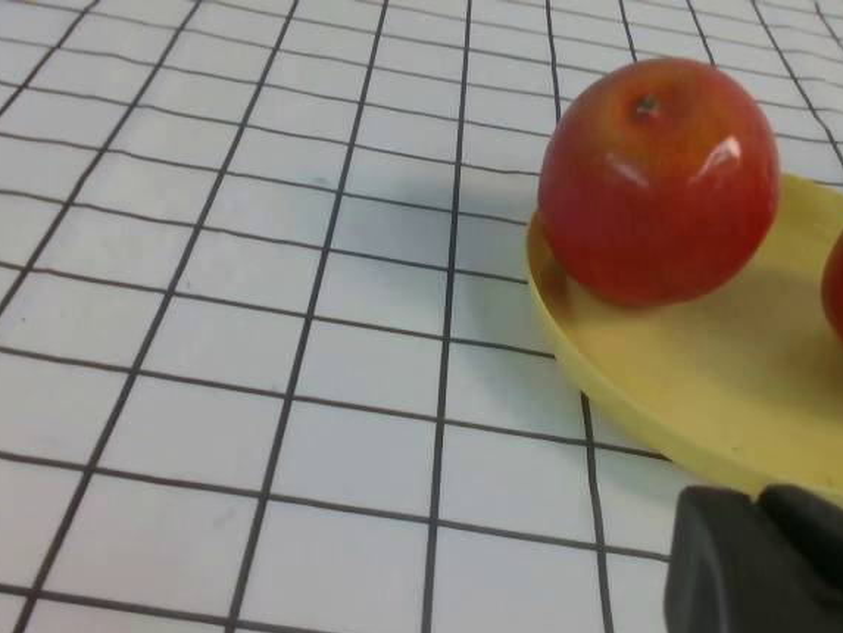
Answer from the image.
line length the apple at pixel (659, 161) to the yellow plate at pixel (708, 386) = 3.2 in
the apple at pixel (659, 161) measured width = 3.0 in
